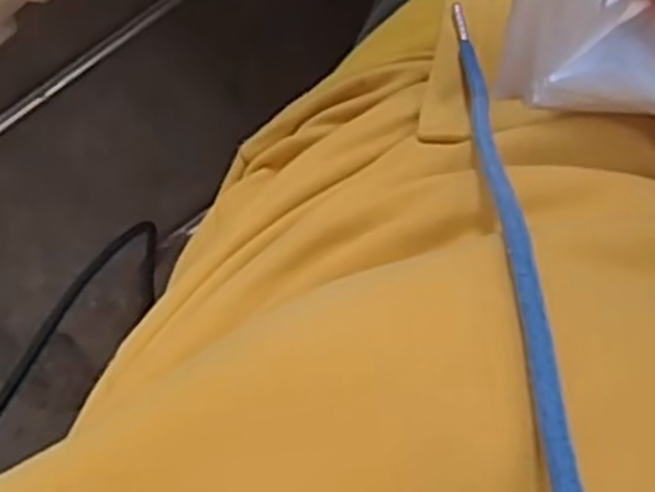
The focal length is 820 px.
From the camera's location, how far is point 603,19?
0.878 feet

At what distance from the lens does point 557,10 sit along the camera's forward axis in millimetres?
273

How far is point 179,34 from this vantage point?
3.057ft

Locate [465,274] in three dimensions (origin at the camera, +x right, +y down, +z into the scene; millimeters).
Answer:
(35, 6, 212)

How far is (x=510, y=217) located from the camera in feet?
0.71

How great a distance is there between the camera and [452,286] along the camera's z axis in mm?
207

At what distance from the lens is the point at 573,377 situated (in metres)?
0.20

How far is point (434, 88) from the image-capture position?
338 millimetres

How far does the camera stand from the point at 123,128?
3.134ft

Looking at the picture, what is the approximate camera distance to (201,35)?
0.94 meters
